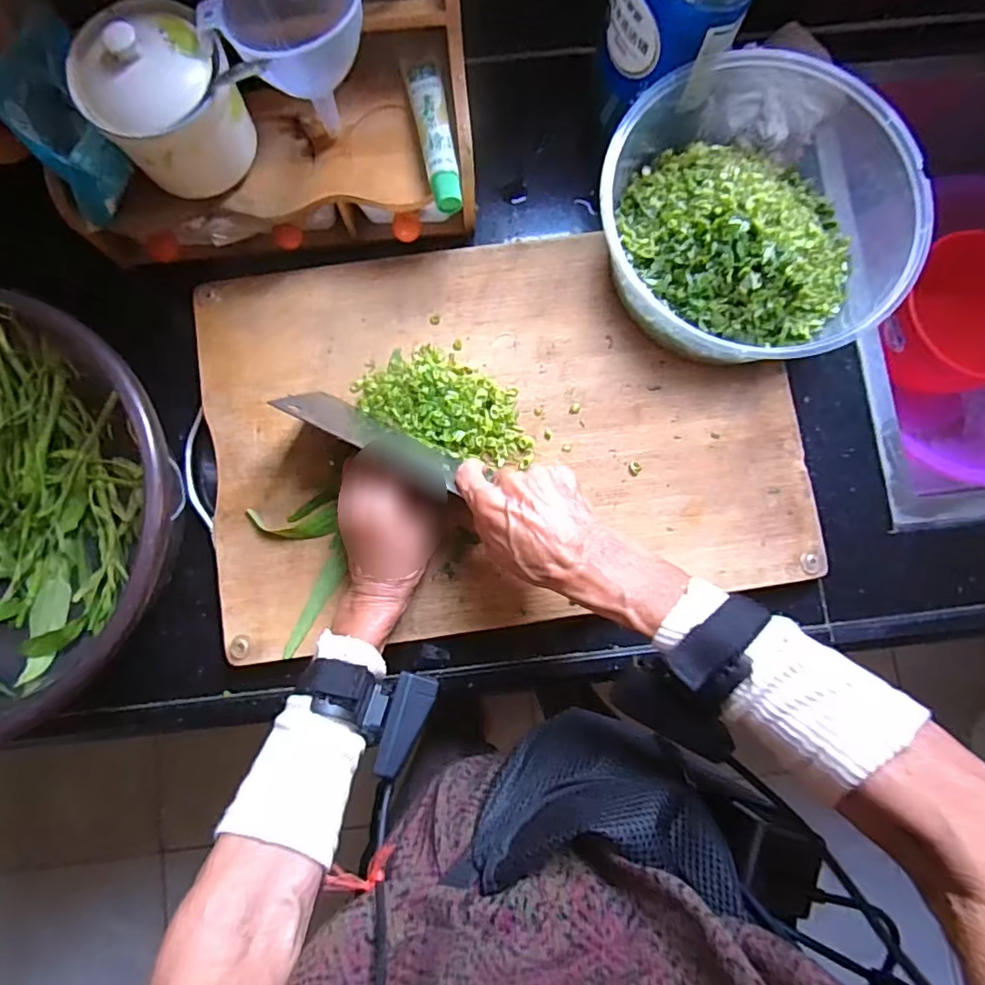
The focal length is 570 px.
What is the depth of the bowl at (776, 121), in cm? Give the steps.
Endpoints: (599, 205), (935, 205)
Physical span ≈ 27.3 cm
Span in the image = 935 - 599 = 336 px
Depth = focal length × physical span / span in the image = 570 × 27.3 / 336 = 46.3 cm
